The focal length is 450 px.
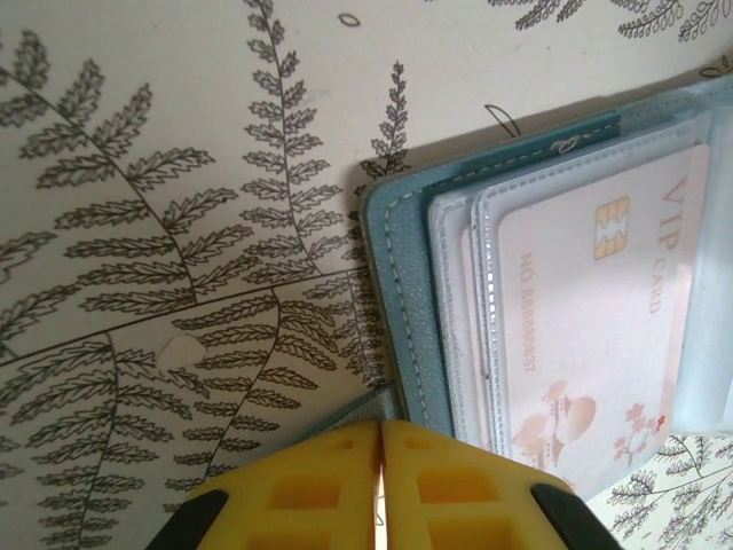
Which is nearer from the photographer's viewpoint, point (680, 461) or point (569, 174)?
point (569, 174)

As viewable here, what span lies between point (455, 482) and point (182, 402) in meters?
0.047

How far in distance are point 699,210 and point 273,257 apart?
96 millimetres

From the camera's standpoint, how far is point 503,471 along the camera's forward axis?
0.067 m

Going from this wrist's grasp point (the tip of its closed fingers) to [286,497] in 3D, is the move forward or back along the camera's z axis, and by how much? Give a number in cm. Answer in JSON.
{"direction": "back", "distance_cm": 2.3}

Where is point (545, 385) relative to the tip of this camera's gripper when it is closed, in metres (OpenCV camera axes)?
(0.036, -0.011, 0.002)

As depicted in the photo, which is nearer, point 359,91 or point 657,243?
point 359,91

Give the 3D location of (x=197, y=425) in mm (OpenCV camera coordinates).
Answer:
(-30, 26, 77)

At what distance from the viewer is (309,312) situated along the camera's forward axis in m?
0.079

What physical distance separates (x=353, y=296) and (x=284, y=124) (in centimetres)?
3.2

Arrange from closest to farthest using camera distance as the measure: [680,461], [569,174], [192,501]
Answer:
[192,501] → [569,174] → [680,461]

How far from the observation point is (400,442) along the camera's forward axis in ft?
0.254

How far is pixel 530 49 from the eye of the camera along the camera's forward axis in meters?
0.080

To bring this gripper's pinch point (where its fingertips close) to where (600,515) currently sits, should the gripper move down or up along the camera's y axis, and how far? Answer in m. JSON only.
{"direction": "down", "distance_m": 0.047}

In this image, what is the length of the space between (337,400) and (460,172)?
0.049 m

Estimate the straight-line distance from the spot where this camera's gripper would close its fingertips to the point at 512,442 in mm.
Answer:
30

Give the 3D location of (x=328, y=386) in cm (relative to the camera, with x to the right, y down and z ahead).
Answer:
(-0.8, 2.1, 8.6)

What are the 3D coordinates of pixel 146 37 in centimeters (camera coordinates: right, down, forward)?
(-2.9, -3.0, 5.6)

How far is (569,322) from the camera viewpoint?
0.302 ft

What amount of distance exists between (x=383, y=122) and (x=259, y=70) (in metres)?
0.021

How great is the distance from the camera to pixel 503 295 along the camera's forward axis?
0.273 feet

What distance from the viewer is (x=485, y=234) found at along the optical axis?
78 mm

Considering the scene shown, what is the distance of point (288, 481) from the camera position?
7.0 centimetres

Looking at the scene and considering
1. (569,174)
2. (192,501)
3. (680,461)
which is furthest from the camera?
(680,461)

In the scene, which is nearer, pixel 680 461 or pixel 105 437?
pixel 105 437

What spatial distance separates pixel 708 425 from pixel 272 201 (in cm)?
14.6

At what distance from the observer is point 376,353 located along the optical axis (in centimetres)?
8.8
